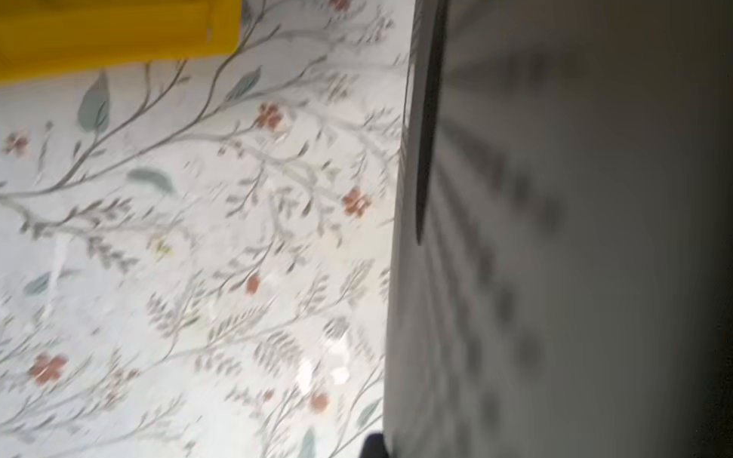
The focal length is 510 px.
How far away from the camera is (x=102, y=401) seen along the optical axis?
10.87 inches

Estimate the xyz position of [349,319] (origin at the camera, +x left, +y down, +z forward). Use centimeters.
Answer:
(0.9, 5.2, 33.4)

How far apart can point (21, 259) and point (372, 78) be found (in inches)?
8.55

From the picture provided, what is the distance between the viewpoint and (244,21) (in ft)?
0.989

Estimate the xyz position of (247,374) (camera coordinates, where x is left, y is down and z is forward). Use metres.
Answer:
(0.066, 0.076, 0.307)

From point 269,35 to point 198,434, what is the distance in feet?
0.714

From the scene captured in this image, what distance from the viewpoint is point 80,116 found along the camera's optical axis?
26.7 centimetres

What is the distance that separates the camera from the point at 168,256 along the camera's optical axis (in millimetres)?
288

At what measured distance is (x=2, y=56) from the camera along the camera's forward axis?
0.717ft

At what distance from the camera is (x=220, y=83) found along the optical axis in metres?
0.297

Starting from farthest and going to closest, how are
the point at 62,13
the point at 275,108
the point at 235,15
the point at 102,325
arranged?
the point at 275,108, the point at 102,325, the point at 235,15, the point at 62,13

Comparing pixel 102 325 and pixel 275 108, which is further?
pixel 275 108

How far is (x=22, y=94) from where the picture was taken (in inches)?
10.08

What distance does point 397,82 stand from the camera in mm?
348

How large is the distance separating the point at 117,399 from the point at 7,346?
0.182 feet

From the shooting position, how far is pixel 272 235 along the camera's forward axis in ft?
1.024

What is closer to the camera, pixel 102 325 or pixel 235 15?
pixel 235 15

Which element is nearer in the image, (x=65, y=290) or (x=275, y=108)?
(x=65, y=290)

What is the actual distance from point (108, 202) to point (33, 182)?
0.109ft

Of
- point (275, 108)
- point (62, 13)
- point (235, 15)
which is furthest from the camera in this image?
point (275, 108)

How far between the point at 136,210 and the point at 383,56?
0.180 m

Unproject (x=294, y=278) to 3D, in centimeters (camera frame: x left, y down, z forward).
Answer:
(4.2, 2.6, 31.9)

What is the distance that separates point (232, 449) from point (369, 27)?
25.7 cm
